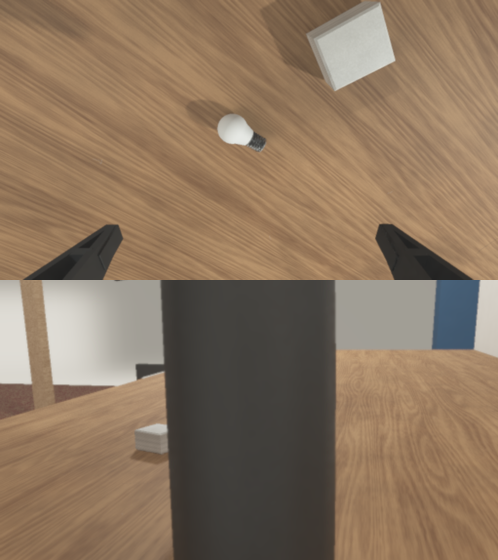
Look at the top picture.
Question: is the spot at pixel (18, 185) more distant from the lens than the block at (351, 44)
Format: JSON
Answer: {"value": true}

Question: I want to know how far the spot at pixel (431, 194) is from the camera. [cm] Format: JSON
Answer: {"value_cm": 22.9}

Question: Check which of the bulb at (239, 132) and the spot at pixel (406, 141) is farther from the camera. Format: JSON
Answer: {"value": "spot at pixel (406, 141)"}

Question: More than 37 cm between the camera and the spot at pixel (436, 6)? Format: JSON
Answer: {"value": false}

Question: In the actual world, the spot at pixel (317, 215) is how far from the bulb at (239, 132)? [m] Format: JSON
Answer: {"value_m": 0.121}

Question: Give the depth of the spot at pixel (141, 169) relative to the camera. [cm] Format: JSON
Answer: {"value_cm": 20.9}

